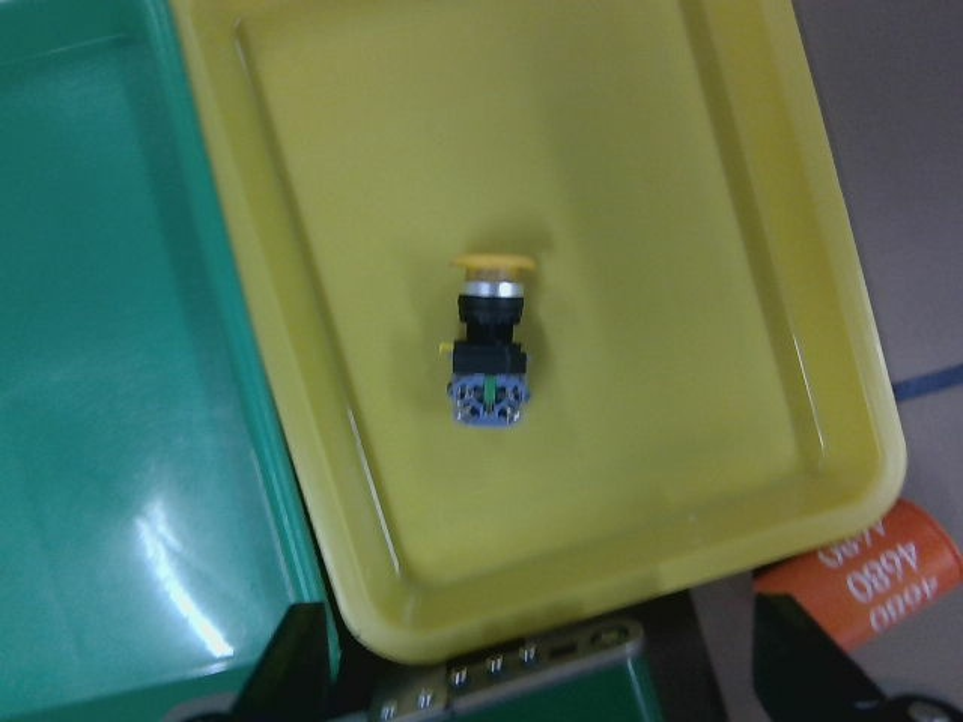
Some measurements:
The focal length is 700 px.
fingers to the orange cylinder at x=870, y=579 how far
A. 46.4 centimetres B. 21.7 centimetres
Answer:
B
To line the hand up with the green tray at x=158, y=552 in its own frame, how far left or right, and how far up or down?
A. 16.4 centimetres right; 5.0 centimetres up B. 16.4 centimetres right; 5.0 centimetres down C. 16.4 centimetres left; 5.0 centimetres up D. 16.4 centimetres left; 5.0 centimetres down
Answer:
D
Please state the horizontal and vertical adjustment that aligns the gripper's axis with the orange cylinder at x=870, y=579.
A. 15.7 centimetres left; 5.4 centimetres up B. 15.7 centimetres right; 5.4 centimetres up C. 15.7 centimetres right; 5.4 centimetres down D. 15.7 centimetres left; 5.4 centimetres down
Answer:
C
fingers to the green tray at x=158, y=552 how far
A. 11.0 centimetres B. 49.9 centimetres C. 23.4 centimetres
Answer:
C
